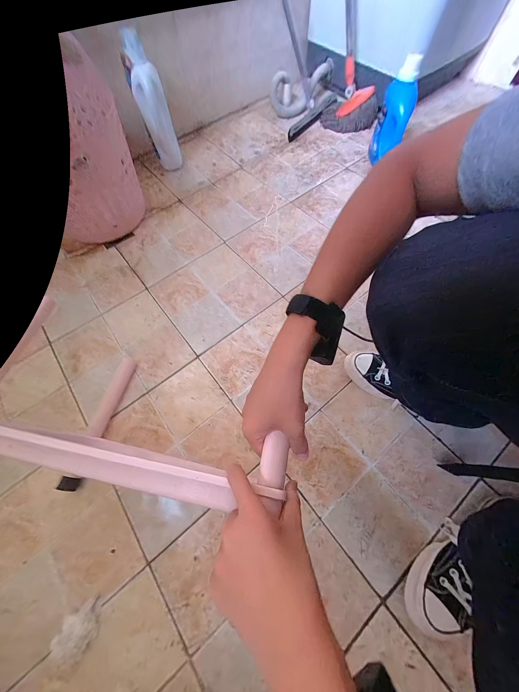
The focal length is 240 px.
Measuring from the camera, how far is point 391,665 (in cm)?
37.5

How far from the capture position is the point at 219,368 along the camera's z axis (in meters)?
0.604

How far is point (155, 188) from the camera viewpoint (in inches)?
35.62

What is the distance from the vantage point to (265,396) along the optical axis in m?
0.245

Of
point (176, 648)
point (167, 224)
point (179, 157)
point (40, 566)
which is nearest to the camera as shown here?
point (176, 648)

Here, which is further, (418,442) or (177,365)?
(177,365)

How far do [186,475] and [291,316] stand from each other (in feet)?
0.653

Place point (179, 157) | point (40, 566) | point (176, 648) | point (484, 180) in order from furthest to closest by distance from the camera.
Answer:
point (179, 157) > point (40, 566) > point (176, 648) > point (484, 180)

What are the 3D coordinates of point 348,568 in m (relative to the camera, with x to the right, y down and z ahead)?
(0.164, 0.410, 0.436)

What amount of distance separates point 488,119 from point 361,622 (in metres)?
0.667

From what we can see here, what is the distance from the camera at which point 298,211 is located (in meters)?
0.825

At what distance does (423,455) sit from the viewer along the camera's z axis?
0.495m

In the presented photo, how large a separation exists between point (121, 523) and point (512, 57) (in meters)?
2.246

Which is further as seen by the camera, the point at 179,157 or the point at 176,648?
the point at 179,157

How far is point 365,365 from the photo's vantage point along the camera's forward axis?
54.4 cm

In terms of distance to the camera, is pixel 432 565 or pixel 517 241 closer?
pixel 517 241

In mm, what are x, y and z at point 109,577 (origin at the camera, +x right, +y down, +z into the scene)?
(-274, 423, 432)

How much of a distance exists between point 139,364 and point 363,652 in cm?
69.3

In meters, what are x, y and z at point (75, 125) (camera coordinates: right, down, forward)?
(-0.577, -0.694, 0.743)

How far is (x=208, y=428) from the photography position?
0.543 m

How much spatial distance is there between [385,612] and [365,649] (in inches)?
2.39

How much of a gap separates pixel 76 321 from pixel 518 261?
2.882 feet

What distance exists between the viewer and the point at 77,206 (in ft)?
2.168
